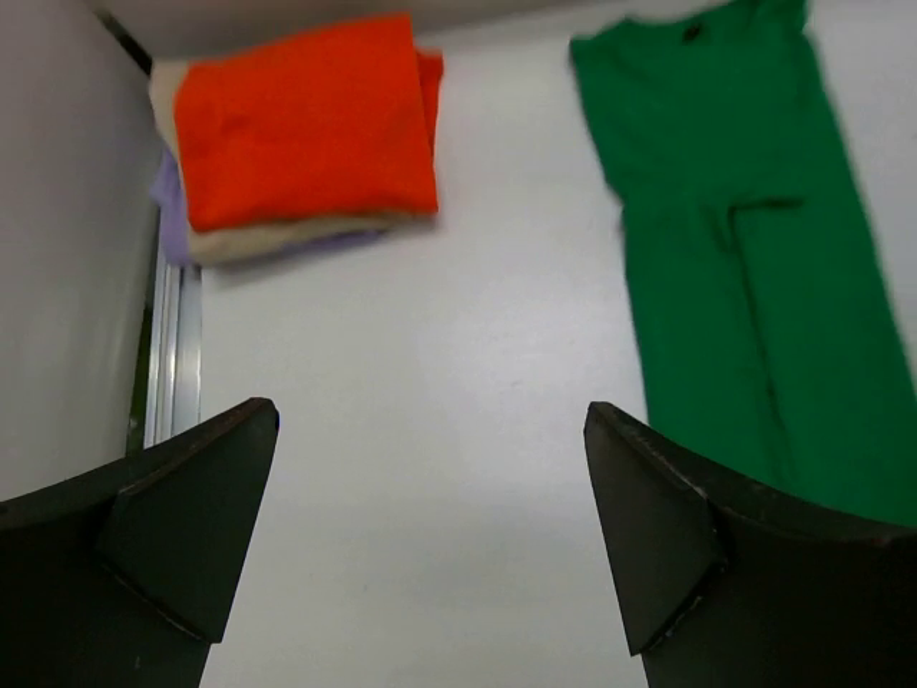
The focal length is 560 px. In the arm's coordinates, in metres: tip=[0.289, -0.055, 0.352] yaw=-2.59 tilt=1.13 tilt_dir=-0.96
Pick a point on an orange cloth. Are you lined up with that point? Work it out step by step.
Orange cloth: at (307, 125)
Going straight down, the gripper lands at: (489, 466)
Offset right in the picture ≈ -0.159 m
Offset up in the picture ≈ 0.297 m
Picture right, in the arm's axes = (cos(yaw), sin(yaw)) = (cos(-2.59), sin(-2.59)) = (-0.852, -0.524)
Picture up, in the arm's axes = (-sin(yaw), cos(yaw)) = (0.524, -0.852)
Move = offset right × picture right + offset up × picture up = -0.159 × (-0.852, -0.524) + 0.297 × (0.524, -0.852) = (0.291, -0.170) m
Target = tip + move = (0.289, -0.055) + (0.291, -0.170) = (0.580, -0.225) m
Length of the move = √(0.291² + (-0.170)²) = 0.337 m
Lined up (within 0.02 m)? 0.337 ≥ 0.02, so no
